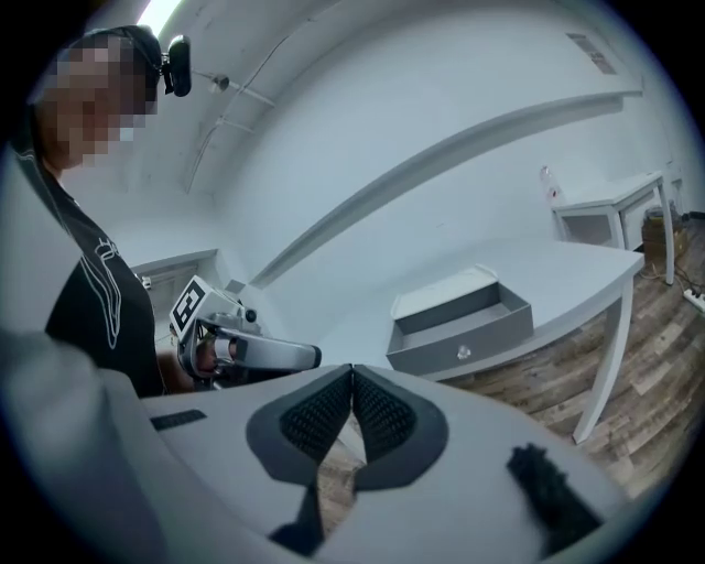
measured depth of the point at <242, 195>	5.6 feet
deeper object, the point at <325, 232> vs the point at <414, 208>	the point at <325, 232>
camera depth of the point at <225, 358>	0.4 feet
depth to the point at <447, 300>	1.0 feet
